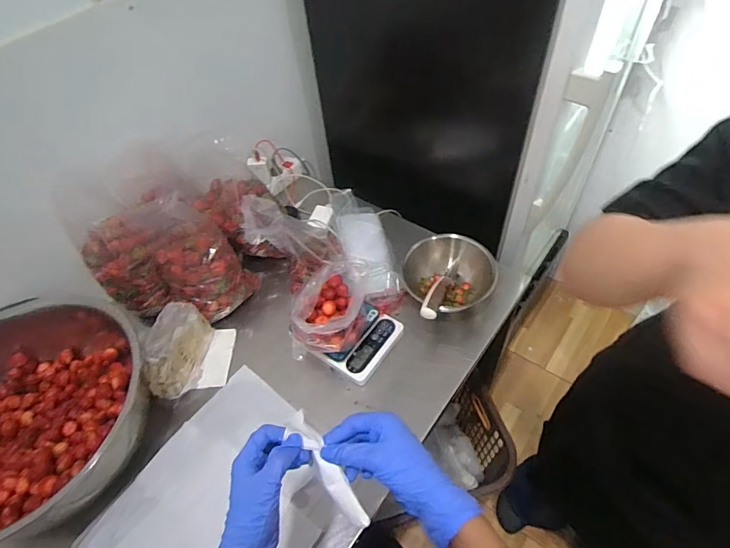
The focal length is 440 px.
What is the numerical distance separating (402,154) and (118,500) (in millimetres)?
892

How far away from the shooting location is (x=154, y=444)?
27.85 inches

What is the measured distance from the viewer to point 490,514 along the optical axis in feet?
4.159

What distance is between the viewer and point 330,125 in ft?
3.410

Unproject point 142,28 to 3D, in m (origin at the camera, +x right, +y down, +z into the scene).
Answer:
(-0.368, -0.406, 0.722)

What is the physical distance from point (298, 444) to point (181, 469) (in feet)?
1.292

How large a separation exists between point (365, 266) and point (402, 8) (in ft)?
1.781

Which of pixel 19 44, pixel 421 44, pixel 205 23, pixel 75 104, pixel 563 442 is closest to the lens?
pixel 19 44

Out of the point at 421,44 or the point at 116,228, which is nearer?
the point at 116,228

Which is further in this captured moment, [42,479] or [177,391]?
[177,391]

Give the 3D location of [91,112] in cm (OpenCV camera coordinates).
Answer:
(-43.3, -25.5, 69.2)

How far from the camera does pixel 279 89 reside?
3.319ft

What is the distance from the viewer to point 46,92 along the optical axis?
600 millimetres

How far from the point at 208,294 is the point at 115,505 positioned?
1.133 ft

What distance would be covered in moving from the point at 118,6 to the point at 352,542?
2.828 feet

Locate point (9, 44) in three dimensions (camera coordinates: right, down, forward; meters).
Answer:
(-0.442, -0.284, 0.543)

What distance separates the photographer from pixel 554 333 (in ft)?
5.075

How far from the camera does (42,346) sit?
812 millimetres

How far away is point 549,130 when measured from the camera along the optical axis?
0.706 m

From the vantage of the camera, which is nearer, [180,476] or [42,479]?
[42,479]

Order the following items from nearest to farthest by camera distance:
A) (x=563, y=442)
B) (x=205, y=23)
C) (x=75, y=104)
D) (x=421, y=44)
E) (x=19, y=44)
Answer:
(x=19, y=44) < (x=75, y=104) < (x=205, y=23) < (x=421, y=44) < (x=563, y=442)

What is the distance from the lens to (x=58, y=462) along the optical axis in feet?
1.959

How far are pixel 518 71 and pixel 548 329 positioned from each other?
37.47 inches
